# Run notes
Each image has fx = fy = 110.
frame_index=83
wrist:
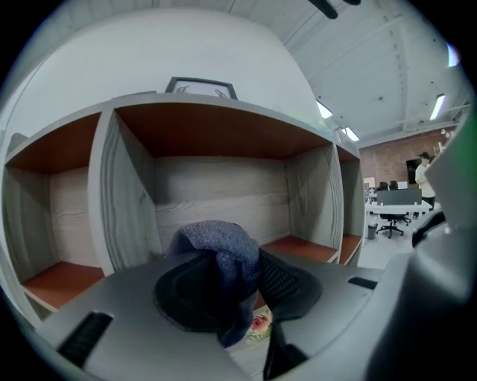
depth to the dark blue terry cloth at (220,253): 8.2 cm.
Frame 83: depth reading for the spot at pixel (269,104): 27.9 cm.
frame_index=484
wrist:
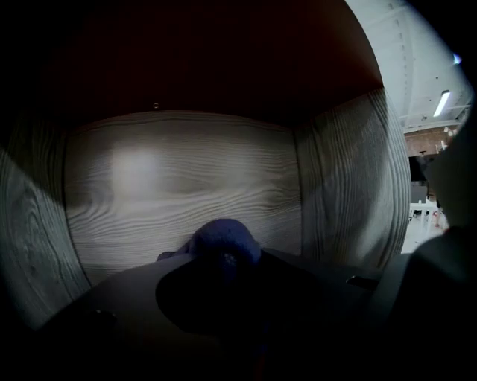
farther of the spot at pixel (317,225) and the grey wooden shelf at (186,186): The spot at pixel (317,225).
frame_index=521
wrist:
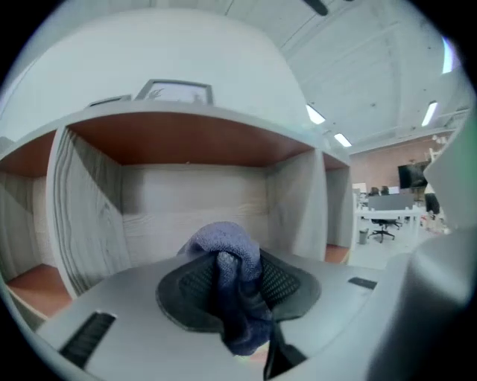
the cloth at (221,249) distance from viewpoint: 8.6 cm.
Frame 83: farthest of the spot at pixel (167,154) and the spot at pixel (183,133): The spot at pixel (167,154).
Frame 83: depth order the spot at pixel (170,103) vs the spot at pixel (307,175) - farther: The spot at pixel (307,175).
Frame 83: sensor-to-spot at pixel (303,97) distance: 36.7 cm.
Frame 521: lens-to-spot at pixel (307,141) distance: 13.7 cm.
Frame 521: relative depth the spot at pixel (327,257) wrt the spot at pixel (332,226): -7.4 cm.
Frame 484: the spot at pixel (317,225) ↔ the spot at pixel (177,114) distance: 21.4 cm.
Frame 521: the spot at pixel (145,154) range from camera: 12.7 cm.
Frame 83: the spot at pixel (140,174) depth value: 11.9 cm.
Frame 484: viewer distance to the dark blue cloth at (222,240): 8.3 cm.
